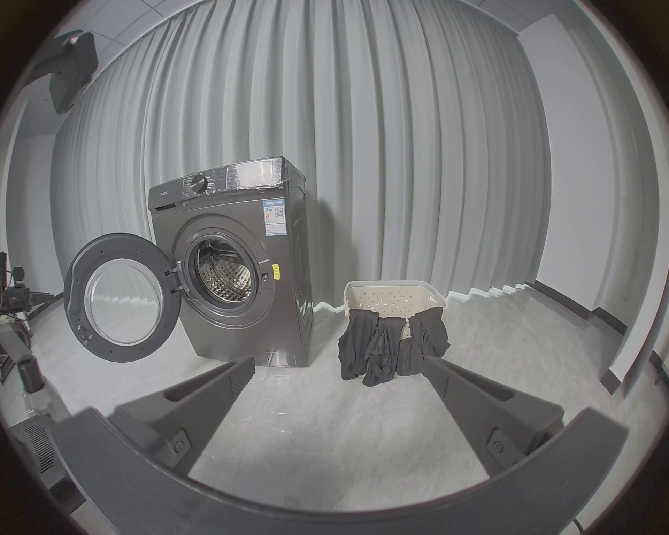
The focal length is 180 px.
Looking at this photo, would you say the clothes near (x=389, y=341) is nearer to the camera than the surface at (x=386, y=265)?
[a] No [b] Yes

b

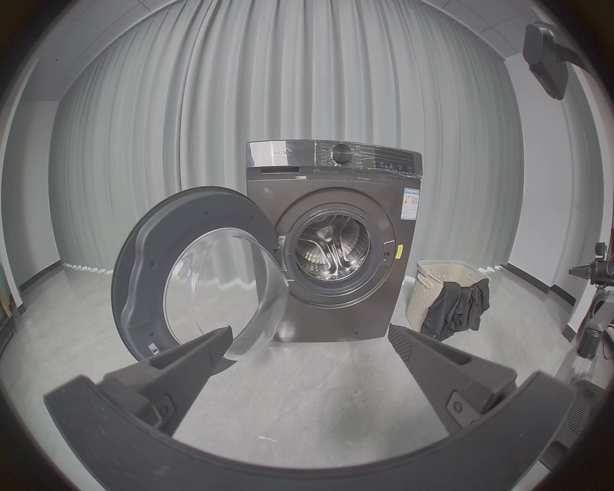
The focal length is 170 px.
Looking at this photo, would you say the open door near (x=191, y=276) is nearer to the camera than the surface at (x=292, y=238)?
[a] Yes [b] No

a

